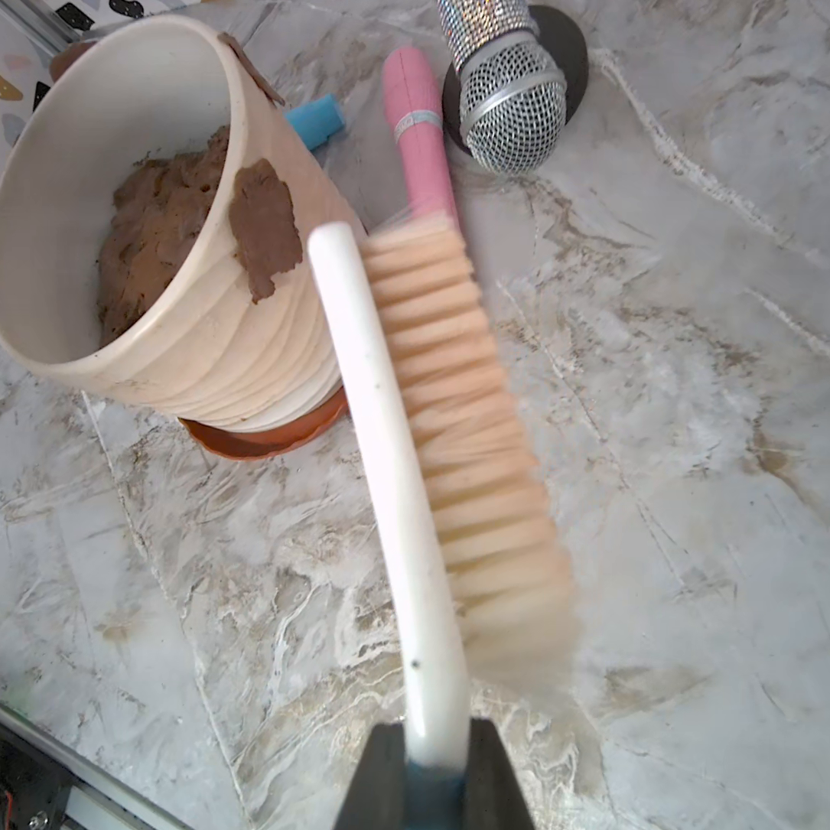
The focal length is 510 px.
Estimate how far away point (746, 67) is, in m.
0.34
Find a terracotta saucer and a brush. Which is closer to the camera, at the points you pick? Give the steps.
Terracotta saucer: pixel (259, 444), depth ≈ 40.9 cm
Brush: pixel (479, 575), depth ≈ 9.0 cm
Comparison: 9.0 < 40.9
Closer to the camera: brush
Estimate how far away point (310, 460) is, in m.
0.41
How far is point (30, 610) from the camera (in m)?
0.50
